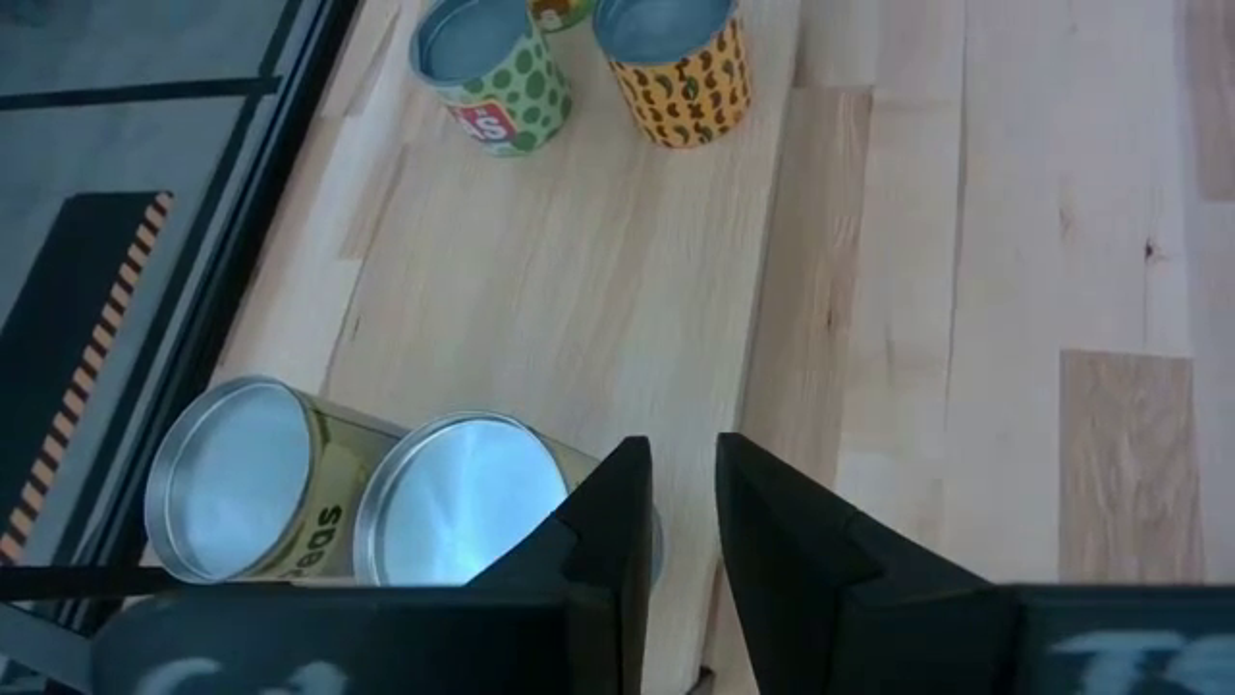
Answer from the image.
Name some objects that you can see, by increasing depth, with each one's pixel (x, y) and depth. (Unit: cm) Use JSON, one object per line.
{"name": "metal tin can", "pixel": [458, 493], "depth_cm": 17.9}
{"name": "metal tin can", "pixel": [259, 477], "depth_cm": 20.3}
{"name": "wooden board", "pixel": [1129, 475], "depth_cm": 24.8}
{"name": "metal tin can", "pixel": [680, 68], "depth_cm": 26.2}
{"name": "metal tin can", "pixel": [491, 66], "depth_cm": 29.0}
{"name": "wooden board", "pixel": [792, 406], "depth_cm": 29.7}
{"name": "wooden board", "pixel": [595, 288], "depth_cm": 29.9}

